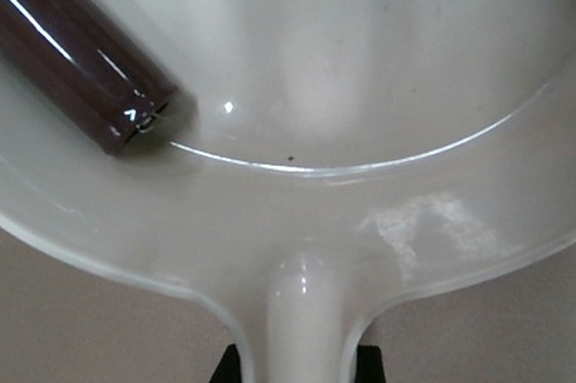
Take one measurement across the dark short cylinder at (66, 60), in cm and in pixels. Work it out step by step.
Real size ≈ 2.9 cm
Edge pixels: (40, 88), (109, 17)
Size in the image = √((109 - 40)² + (88 - 17)²) = 99 px
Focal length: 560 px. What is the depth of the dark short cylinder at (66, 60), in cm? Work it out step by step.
Distance from the camera = focal length · real size / size in the image = 560 · 2.9 / 99 = 16.4 cm
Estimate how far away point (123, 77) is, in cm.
16.2
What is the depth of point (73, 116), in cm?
16.2
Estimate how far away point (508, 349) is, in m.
0.216
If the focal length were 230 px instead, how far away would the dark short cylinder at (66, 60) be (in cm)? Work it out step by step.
Distance from the camera = focal length · real size / size in the image = 230 · 2.9 / 99 = 6.7 cm
